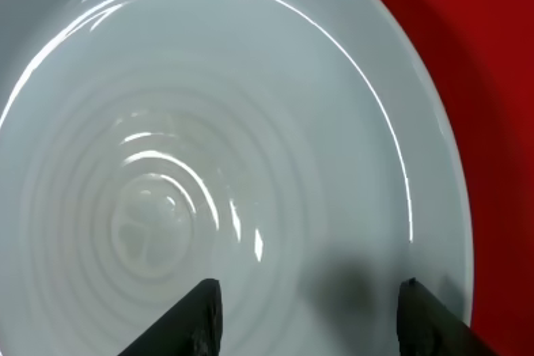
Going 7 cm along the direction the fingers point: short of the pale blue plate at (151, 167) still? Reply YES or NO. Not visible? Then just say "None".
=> NO
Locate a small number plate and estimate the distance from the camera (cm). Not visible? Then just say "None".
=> None
